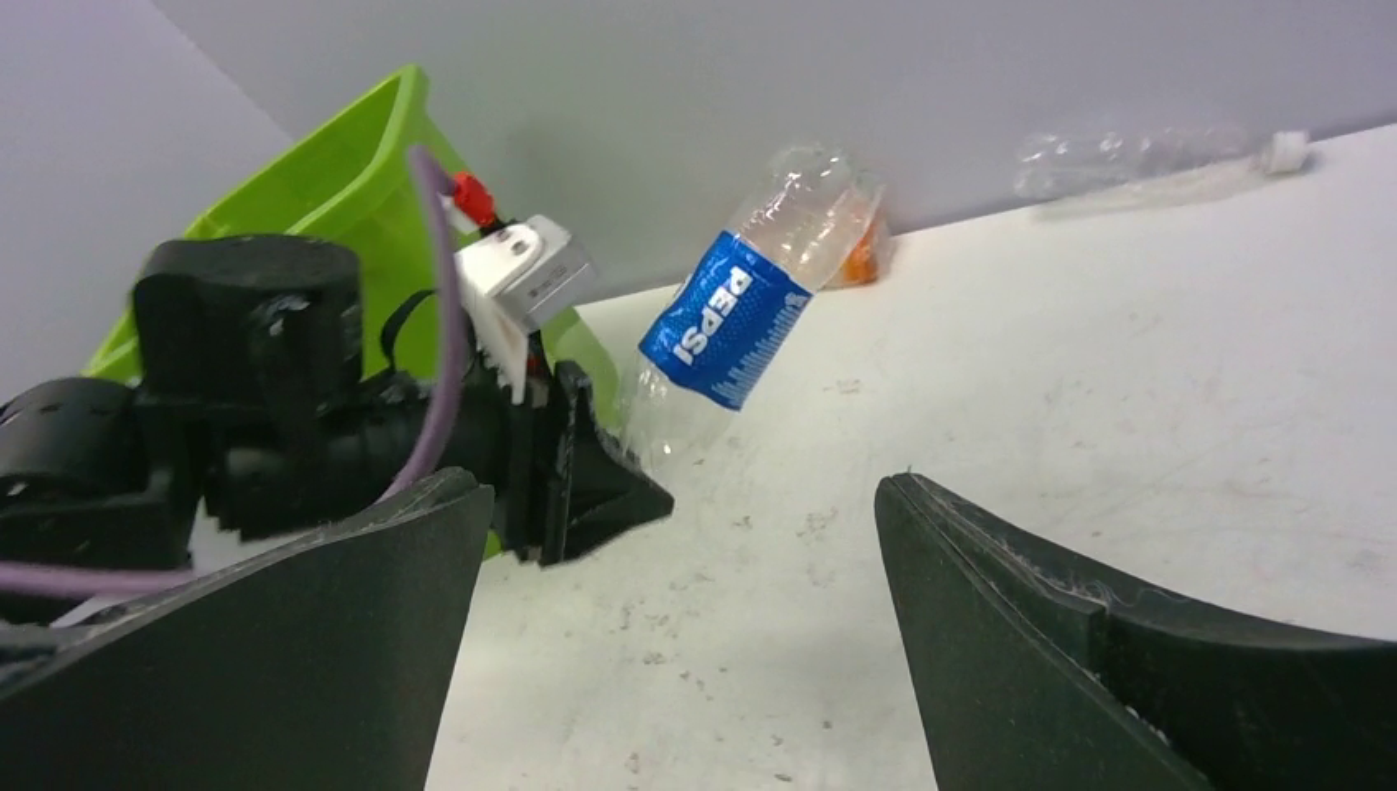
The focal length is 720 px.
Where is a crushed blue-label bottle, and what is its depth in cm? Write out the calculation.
Location: (715, 336)
Edge pixels: (681, 386), (770, 261)
Apparent size = √((770 - 681)² + (386 - 261)²) = 153 px
Physical size ≈ 7.4 cm
Distance = focal length · physical size / apparent size = 720 · 7.4 / 153 = 34.8 cm
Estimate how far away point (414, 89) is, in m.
0.599
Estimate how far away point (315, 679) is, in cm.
8.3
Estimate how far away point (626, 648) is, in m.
0.599
